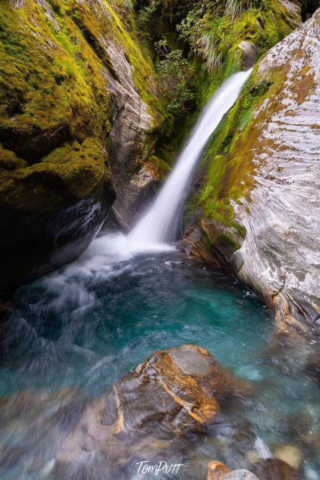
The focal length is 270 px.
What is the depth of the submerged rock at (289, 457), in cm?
228.9
